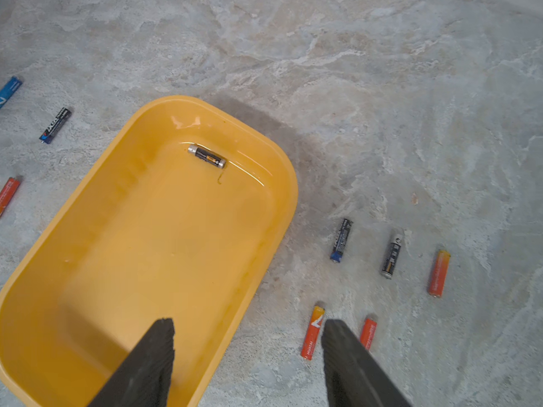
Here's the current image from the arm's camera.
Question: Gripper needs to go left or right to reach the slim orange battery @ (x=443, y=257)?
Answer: Right

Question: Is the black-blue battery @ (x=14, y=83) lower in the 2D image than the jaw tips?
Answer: No

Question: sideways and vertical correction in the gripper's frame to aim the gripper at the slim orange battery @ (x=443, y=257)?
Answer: 19.4 cm right; 11.3 cm down

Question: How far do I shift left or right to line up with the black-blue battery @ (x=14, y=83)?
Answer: 28.6 cm left

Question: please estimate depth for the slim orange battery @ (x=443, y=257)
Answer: 28.4 cm

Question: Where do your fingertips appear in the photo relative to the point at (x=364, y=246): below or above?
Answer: Below

